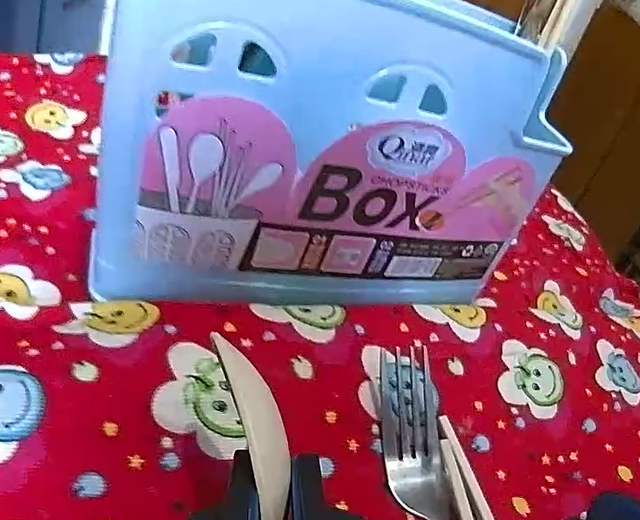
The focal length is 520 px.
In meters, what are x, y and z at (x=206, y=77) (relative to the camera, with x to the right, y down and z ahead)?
(-0.033, -0.055, 0.147)

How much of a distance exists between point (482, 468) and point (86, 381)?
14.8 centimetres

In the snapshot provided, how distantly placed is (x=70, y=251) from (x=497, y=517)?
0.690 feet

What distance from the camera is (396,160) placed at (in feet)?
0.57

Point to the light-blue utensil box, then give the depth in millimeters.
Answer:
(325, 155), 170 millimeters

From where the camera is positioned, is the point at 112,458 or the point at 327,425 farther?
the point at 327,425

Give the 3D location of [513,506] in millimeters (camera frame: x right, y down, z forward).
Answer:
(76, 91, 175)

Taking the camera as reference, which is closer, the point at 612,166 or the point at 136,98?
the point at 136,98

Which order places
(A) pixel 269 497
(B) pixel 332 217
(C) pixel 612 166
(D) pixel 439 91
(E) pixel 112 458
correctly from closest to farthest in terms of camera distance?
(A) pixel 269 497
(E) pixel 112 458
(D) pixel 439 91
(B) pixel 332 217
(C) pixel 612 166

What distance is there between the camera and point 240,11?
136mm

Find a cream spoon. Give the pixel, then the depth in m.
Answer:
(257, 419), 0.111 m

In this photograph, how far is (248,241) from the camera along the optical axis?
0.19 metres

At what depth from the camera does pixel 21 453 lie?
0.427 feet

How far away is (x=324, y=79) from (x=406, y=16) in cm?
3.2

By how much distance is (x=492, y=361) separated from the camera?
22.6 cm

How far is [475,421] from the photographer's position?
7.97 inches

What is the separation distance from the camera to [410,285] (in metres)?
0.23

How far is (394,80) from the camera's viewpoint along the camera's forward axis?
161mm

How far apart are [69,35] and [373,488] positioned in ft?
4.09
